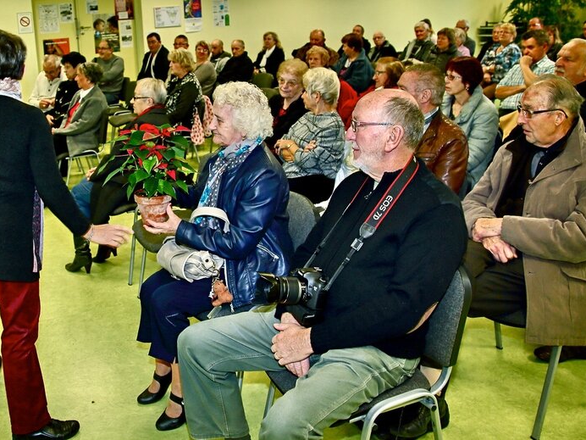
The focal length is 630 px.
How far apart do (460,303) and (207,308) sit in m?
1.01

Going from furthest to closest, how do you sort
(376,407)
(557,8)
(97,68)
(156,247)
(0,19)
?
(557,8) → (0,19) → (97,68) → (156,247) → (376,407)

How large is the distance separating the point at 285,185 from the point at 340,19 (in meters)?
10.1

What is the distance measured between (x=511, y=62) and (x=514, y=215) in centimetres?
441

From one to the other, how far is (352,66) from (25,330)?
5.95 metres

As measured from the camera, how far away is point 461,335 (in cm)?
183

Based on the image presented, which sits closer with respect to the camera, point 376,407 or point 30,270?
point 376,407

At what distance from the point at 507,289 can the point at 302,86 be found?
2.22 meters

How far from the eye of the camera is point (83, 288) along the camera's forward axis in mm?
3786

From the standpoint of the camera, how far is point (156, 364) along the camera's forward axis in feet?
8.83

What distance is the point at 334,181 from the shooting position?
146 inches

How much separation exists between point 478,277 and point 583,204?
1.54 feet

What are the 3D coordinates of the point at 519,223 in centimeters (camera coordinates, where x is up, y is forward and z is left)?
(-1, 236, -86)

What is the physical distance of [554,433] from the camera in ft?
7.79

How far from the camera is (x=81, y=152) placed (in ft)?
17.3

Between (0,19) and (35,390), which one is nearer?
(35,390)

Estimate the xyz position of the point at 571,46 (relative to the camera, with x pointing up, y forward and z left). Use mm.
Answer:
(999, 3595, -1600)

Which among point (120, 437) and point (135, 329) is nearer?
point (120, 437)

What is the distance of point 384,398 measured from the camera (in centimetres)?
183

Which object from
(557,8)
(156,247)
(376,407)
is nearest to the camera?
(376,407)

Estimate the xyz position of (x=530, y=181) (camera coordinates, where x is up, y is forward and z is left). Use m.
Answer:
(0.16, 2.52, -0.96)

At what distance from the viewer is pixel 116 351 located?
3.05m

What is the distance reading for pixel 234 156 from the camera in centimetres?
244
